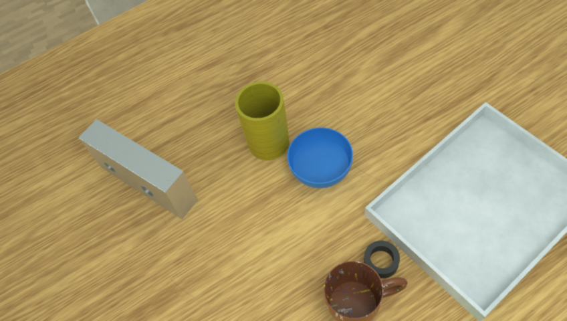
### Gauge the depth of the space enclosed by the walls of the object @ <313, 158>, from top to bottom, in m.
Around 0.024m.

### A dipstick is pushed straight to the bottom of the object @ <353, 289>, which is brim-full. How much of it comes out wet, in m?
Around 0.065m.

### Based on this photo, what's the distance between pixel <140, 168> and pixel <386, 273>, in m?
Around 0.370m.

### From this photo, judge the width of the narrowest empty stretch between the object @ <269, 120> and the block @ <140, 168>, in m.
Around 0.110m.

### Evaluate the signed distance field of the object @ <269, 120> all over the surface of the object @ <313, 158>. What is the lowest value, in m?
Around 0.009m.

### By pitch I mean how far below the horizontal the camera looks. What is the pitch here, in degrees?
Around 59 degrees.

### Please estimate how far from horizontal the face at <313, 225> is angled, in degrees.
Around 0 degrees.

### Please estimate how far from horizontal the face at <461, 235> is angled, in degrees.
Around 0 degrees.

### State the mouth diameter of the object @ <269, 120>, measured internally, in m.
Around 0.061m.

